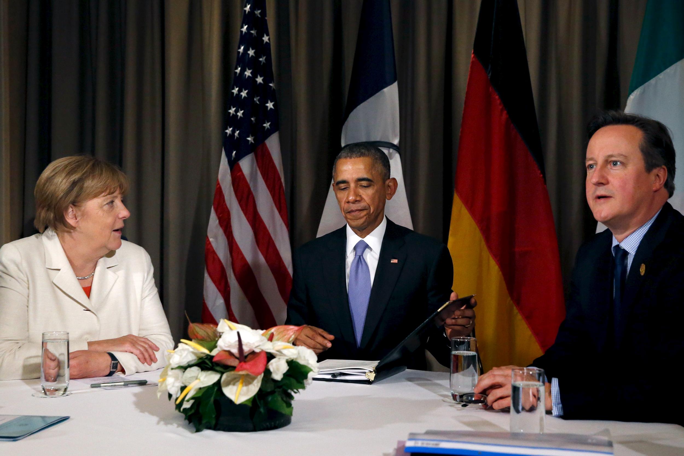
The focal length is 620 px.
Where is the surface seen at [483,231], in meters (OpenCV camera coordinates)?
(0.74, 0.02, 3.26)

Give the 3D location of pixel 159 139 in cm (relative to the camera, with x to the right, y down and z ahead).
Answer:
(-121, -59, 409)

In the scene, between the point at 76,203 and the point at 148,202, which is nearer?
the point at 76,203

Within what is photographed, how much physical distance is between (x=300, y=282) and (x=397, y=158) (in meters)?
0.96

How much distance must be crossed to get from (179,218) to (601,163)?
271 cm

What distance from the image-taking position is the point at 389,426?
1.53m

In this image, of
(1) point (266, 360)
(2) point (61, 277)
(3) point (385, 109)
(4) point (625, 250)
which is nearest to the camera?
(1) point (266, 360)

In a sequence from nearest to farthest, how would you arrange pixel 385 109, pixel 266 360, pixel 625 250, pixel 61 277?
pixel 266 360 < pixel 625 250 < pixel 61 277 < pixel 385 109

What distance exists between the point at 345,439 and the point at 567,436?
19.2 inches

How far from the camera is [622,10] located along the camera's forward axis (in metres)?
3.59

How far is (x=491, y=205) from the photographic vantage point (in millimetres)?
3260

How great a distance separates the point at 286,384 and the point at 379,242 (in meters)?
1.50

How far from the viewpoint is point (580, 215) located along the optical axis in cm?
362

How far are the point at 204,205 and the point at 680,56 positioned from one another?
2.84 meters

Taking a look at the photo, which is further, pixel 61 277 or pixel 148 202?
pixel 148 202

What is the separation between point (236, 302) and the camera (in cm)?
358

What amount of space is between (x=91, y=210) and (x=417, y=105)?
2.05 m

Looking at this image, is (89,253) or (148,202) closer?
(89,253)

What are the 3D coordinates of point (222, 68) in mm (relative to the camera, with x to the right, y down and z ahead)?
(-766, -1022, 3973)

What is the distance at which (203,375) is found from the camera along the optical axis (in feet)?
4.73

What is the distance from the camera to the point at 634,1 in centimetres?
360

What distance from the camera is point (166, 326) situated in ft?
8.61

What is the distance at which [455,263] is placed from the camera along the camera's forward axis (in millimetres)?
3277
